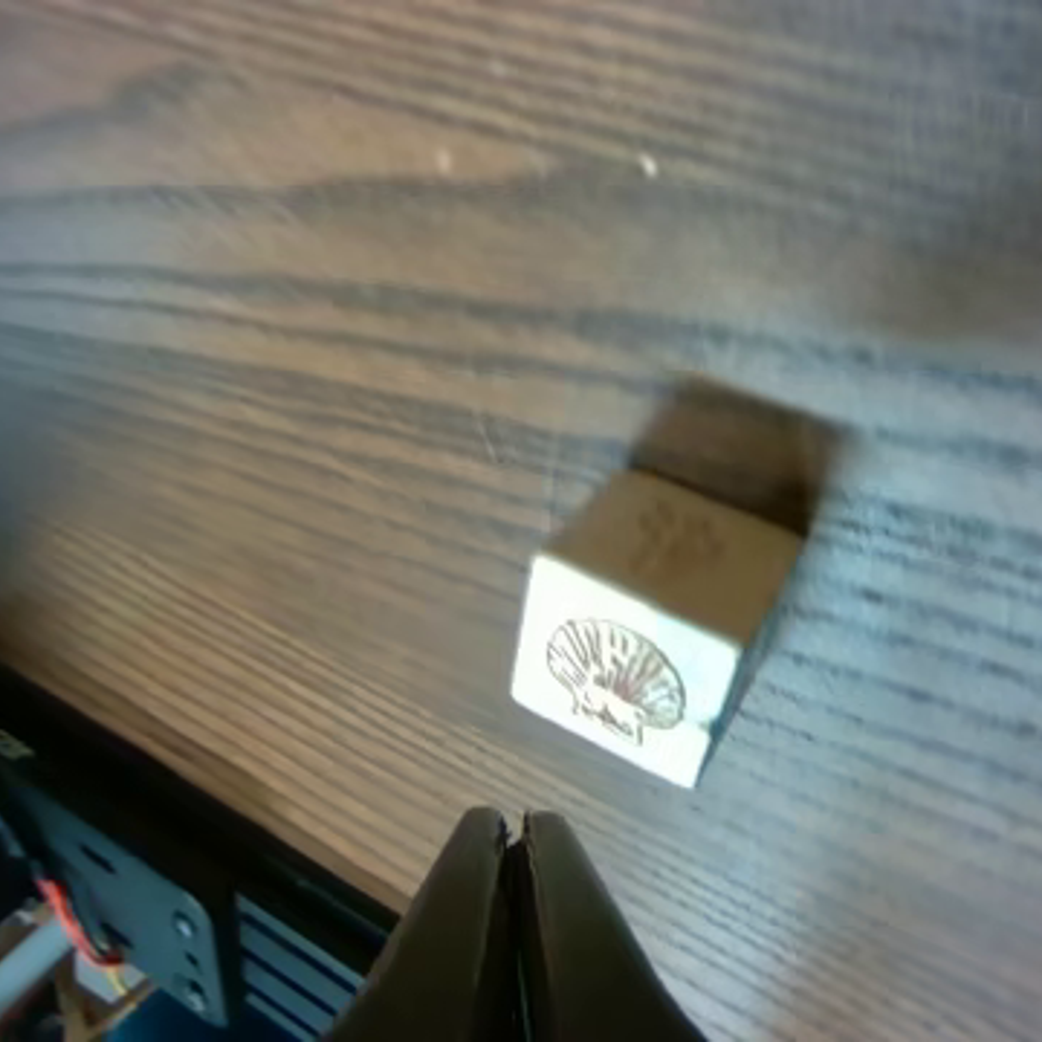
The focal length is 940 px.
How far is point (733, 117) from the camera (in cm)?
11.6
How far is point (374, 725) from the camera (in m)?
0.219
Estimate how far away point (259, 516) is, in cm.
20.4
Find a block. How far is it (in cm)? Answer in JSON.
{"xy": [664, 568], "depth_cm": 12.9}
